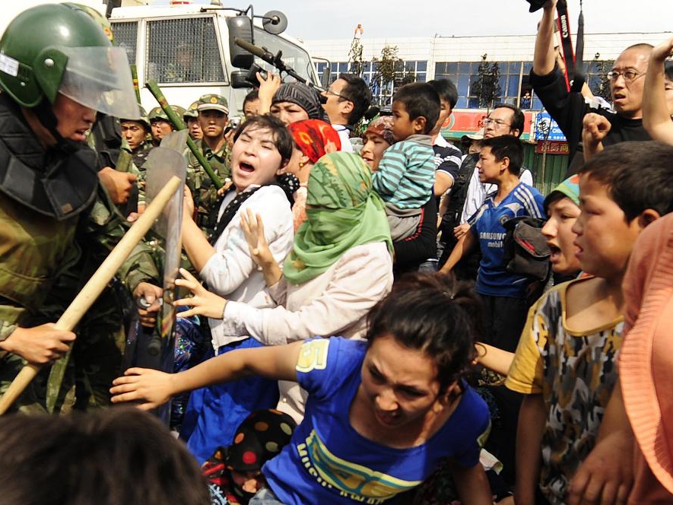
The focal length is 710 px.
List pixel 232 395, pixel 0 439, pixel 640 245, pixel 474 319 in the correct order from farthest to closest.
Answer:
pixel 232 395
pixel 474 319
pixel 640 245
pixel 0 439

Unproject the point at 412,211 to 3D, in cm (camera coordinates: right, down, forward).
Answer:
(46, -25, 429)

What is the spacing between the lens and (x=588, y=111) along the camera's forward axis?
358 cm

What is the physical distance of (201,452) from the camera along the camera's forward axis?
2814 mm

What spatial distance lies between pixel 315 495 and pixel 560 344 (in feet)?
2.76

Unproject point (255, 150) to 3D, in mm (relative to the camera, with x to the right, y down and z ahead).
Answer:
(-389, -485, 3375)

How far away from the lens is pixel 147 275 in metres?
2.74

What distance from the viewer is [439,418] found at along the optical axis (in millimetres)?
2197

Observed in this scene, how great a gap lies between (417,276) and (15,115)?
1.46 m

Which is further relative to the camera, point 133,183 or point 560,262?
point 133,183

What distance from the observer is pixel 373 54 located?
38746 millimetres

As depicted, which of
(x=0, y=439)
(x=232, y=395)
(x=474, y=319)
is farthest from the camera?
(x=232, y=395)

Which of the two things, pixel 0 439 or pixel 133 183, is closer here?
pixel 0 439

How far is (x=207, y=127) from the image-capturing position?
6.90 meters

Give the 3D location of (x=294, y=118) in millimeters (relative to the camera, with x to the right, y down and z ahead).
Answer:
(-284, -910, 4801)

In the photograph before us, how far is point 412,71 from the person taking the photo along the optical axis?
3302 cm

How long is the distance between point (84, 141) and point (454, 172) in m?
3.95

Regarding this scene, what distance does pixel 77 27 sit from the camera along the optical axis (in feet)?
7.31

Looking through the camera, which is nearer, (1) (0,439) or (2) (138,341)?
(1) (0,439)

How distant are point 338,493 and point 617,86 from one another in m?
2.34

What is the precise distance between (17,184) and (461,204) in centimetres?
489

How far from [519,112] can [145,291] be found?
4743 mm

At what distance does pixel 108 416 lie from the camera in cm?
97
